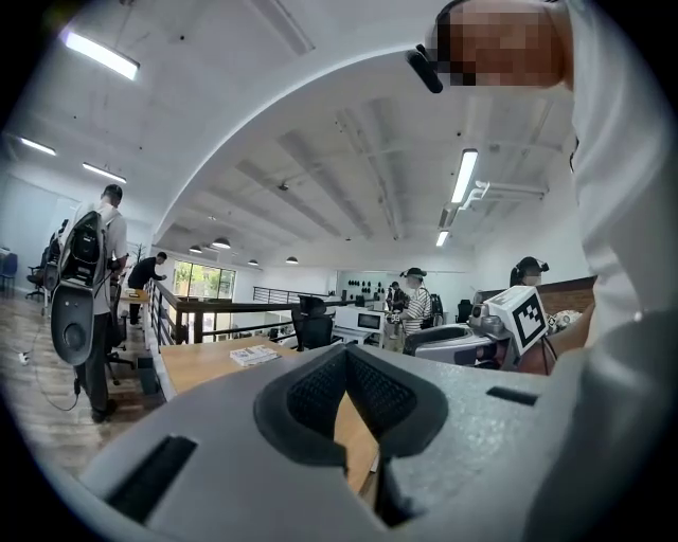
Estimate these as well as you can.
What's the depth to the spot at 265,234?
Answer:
approx. 651 centimeters
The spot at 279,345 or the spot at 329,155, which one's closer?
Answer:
the spot at 279,345
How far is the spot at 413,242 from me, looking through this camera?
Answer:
approx. 571 centimeters
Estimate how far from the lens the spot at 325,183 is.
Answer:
approx. 337 centimeters
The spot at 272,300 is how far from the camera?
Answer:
approx. 690 centimeters
